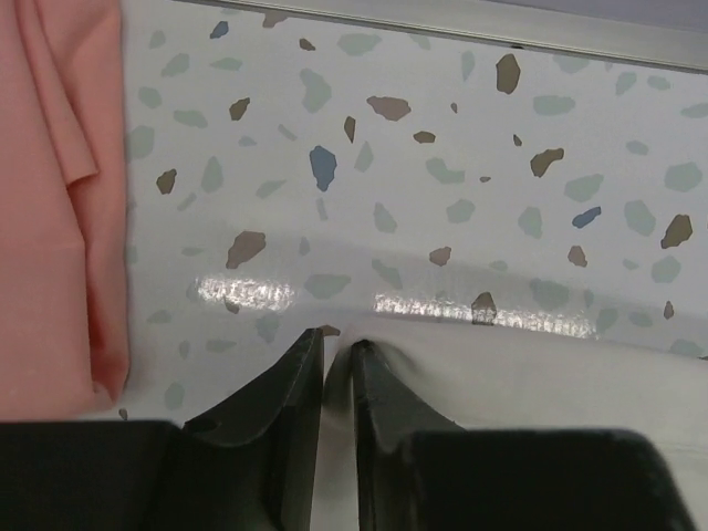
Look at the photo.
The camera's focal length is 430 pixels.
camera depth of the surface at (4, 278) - 17cm.
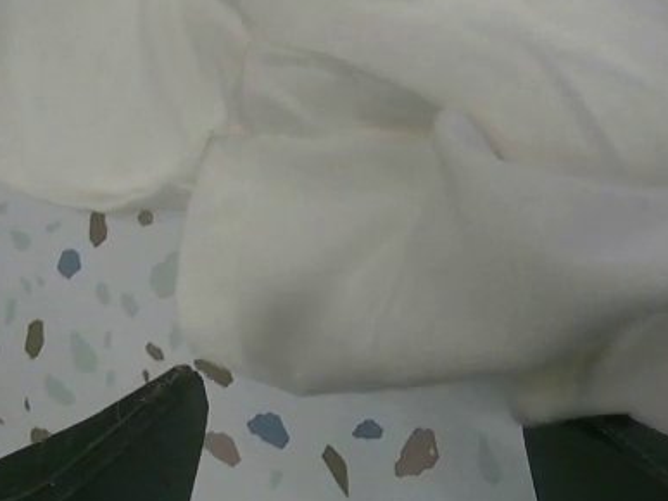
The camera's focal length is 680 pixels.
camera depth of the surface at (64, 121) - 29cm.
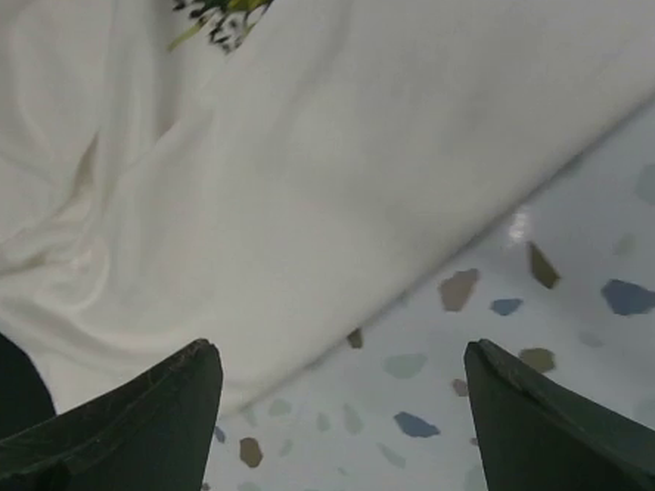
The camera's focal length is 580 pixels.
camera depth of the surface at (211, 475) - 31cm.
